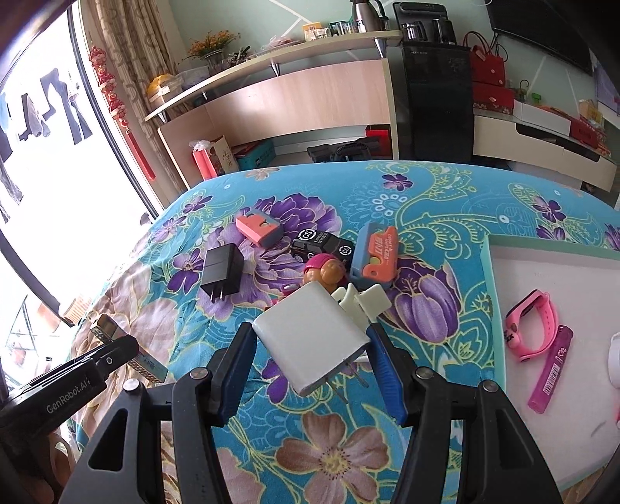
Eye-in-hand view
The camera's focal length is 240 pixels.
1. Can you tell me whether the white charger @ column 309, row 335 or the floral blanket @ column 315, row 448 is closer to the camera?
Measured from the camera, the closer of the white charger @ column 309, row 335 and the floral blanket is the white charger.
2. need width of the white charger @ column 309, row 335
The white charger @ column 309, row 335 is approximately 38mm in width.
